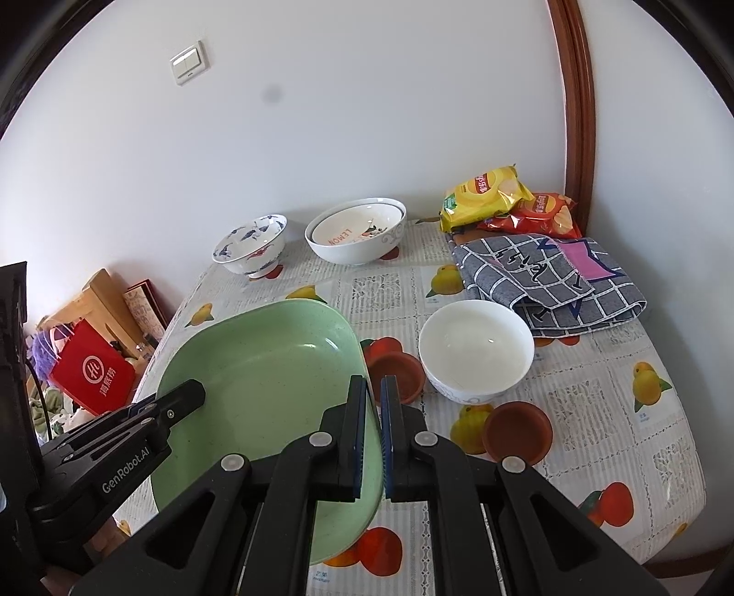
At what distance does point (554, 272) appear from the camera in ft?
1.174

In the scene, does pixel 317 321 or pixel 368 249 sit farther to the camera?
pixel 368 249

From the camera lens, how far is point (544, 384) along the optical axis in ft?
0.910

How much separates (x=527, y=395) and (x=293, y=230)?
1.980ft

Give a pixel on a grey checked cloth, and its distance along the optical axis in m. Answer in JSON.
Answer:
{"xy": [551, 284], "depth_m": 0.344}

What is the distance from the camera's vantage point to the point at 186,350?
0.506 feet

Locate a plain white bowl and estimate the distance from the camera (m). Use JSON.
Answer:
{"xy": [476, 350], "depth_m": 0.315}

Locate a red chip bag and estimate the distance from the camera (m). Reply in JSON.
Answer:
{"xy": [537, 216], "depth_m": 0.423}

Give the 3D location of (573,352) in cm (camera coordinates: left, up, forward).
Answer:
(-25.6, -5.1, 29.4)

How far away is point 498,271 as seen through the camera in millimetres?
336

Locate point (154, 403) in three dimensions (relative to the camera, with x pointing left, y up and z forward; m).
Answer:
(0.128, -0.053, 0.123)

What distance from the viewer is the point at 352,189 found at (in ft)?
1.922

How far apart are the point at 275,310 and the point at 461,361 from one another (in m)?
0.233

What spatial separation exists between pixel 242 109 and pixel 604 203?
0.830 meters

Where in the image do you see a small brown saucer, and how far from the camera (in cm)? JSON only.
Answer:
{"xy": [396, 367], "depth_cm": 32.1}

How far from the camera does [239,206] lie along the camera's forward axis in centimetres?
60.5

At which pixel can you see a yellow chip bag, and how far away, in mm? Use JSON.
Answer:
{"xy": [486, 190], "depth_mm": 449}

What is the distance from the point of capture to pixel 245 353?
0.171m

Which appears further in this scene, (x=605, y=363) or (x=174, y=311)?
(x=174, y=311)

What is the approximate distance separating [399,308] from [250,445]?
308mm

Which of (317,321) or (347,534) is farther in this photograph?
(317,321)

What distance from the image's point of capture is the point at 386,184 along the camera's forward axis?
578 mm
